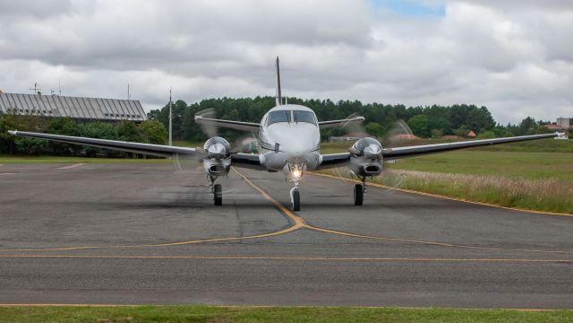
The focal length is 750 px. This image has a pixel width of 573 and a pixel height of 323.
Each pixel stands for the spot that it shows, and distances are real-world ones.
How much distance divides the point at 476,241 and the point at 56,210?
13.4 metres

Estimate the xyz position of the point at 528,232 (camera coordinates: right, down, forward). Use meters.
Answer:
(5.79, 1.70, 17.86)

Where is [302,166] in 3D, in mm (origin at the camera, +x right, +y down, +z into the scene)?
(512, 161, 24406)

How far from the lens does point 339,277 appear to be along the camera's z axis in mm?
11156

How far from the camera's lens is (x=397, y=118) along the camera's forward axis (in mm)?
29406

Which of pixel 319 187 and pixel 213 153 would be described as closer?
pixel 213 153

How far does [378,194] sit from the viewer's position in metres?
34.4

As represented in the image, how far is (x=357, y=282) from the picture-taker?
1075cm

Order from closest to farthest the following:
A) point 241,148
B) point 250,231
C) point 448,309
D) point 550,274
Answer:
point 448,309, point 550,274, point 250,231, point 241,148

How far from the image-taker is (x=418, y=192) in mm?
35375

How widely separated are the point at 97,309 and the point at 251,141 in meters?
22.1

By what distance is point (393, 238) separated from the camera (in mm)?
16500

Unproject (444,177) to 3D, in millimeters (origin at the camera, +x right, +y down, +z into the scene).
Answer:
(9347, 927, 44219)

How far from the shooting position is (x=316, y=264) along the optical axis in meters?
12.5

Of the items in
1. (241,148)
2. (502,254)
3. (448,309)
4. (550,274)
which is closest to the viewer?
(448,309)

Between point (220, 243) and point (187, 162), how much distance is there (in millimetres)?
12575

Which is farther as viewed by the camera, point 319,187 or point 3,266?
point 319,187

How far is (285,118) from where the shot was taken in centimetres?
2598

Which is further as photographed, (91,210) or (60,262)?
(91,210)

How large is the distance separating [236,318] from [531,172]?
164ft

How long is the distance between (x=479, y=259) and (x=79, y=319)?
773 cm

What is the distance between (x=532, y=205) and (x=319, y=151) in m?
7.56

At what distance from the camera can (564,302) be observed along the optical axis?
365 inches
